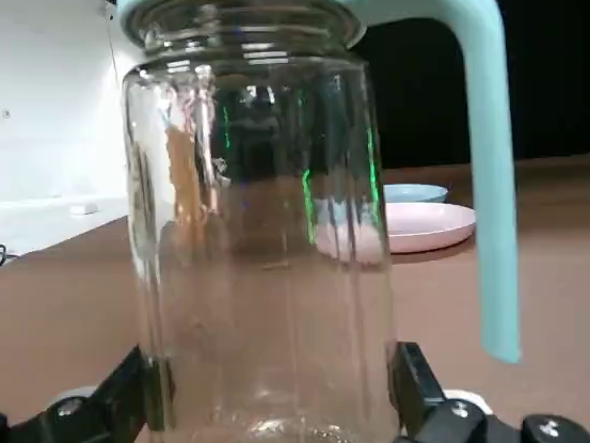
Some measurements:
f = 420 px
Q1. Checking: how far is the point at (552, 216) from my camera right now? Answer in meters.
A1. Roughly 0.507 m.

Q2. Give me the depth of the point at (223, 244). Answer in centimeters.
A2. The camera is 10.6 cm from the point at (223, 244).

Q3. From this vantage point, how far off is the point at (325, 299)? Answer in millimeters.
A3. It's roughly 112 mm from the lens.

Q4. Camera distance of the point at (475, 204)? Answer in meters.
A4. The depth is 0.114 m.

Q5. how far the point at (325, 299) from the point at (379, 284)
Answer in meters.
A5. ~0.019 m

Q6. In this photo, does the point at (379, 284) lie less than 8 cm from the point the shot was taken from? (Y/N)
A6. N

